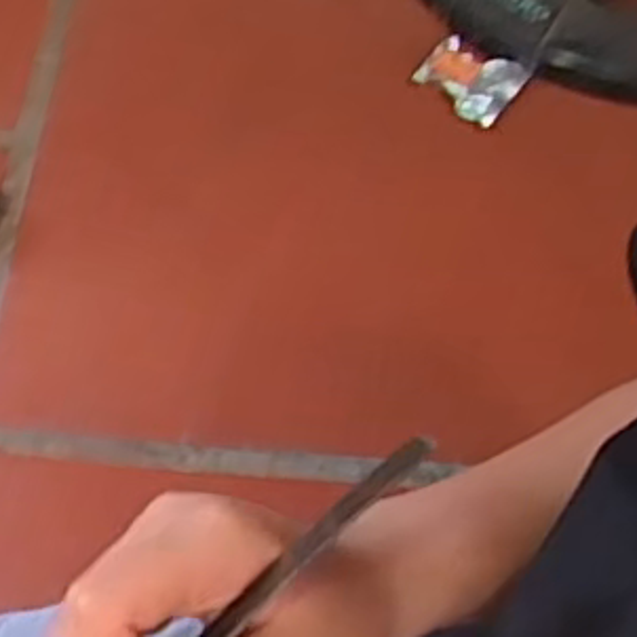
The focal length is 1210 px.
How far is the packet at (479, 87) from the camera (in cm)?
91.9
